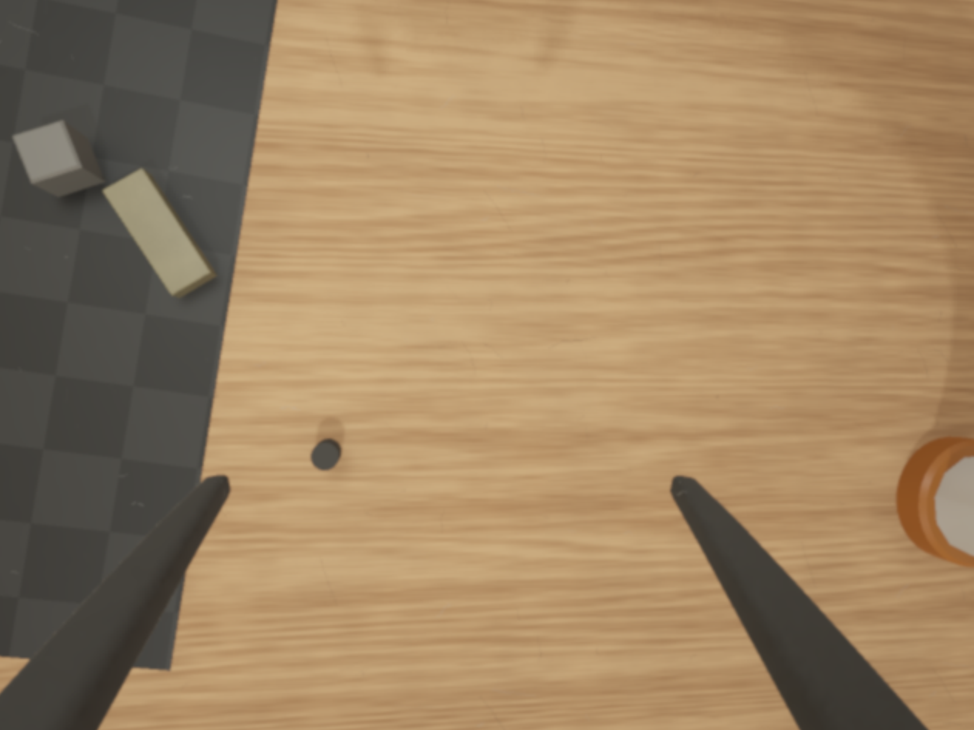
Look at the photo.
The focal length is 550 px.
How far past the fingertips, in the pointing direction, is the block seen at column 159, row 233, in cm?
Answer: 24.7 cm.
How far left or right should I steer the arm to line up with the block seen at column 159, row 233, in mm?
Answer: 175 mm left.
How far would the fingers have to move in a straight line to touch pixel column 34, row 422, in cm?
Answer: 34.3 cm.
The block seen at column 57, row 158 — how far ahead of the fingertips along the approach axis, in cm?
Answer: 24.5 cm.
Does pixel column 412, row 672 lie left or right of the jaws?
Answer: Left.
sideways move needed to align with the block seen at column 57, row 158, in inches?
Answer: 8.7 in left.
